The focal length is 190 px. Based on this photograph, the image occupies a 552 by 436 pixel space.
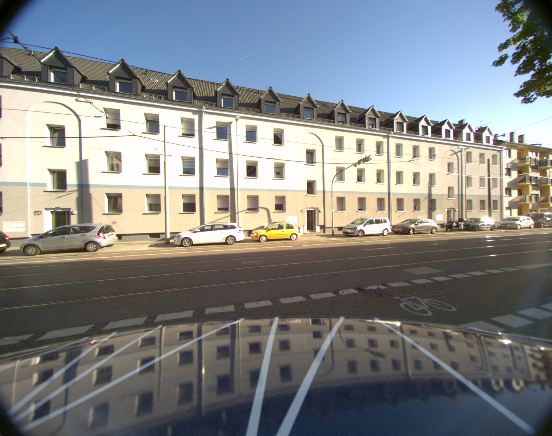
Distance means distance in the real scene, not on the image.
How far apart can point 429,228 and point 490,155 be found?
19.3 metres

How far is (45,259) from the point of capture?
10112 millimetres

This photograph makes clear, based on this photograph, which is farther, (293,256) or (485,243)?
(485,243)

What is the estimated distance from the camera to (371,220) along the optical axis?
53.6 ft

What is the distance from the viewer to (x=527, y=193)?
91.4 feet

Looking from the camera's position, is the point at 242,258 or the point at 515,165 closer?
the point at 242,258

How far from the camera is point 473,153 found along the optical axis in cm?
2527

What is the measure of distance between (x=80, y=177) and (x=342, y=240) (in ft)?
63.5

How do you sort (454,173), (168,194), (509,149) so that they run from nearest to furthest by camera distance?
1. (168,194)
2. (454,173)
3. (509,149)

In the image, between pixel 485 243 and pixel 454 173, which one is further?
pixel 454 173

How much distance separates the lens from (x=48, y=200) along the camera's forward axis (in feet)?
43.2

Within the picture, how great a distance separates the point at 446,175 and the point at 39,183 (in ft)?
127

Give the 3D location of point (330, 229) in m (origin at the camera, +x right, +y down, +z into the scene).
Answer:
(5.32, 0.95, 19.32)

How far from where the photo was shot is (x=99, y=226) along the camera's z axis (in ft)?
37.6

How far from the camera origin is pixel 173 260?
851 centimetres

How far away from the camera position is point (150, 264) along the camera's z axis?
7808 millimetres

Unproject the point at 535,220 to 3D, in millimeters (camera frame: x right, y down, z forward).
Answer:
(31456, -29, 23623)

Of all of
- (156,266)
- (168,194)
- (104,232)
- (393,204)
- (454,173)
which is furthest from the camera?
(454,173)

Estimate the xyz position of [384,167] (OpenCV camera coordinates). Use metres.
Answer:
(11.69, -5.69, 21.16)

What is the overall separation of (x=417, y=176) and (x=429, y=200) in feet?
10.5

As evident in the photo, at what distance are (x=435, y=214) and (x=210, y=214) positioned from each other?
25703 millimetres

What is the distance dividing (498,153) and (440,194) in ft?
41.2

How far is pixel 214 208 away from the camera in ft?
52.8
